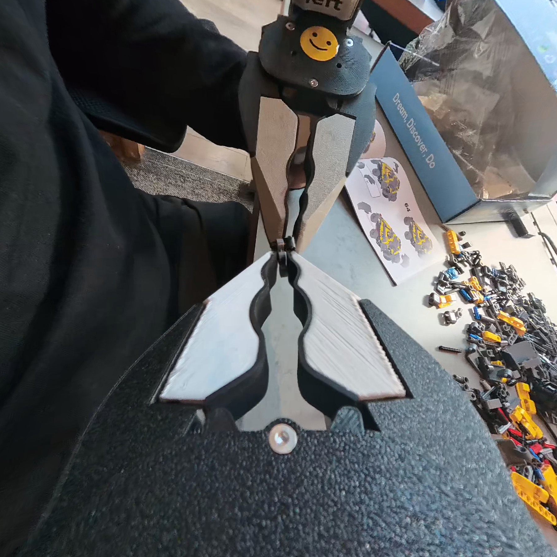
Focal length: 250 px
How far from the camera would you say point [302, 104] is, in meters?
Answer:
0.172 m
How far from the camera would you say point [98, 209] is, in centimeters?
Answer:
13.7 cm
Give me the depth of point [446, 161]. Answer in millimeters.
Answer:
353 mm
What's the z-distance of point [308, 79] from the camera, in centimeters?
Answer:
15.9 cm
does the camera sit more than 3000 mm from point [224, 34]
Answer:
no
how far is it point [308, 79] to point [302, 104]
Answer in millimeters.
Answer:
15 mm
